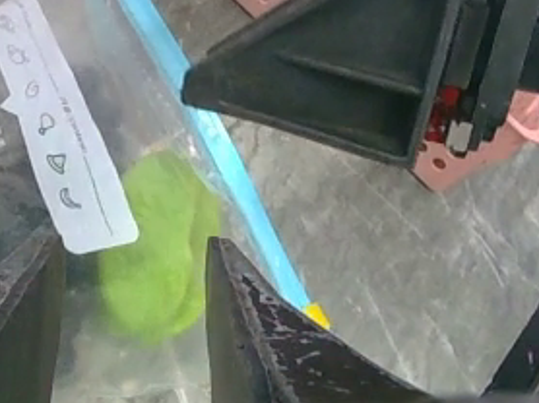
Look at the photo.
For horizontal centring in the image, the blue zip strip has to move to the right.
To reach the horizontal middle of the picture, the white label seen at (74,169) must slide right.
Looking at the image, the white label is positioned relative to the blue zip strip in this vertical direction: down.
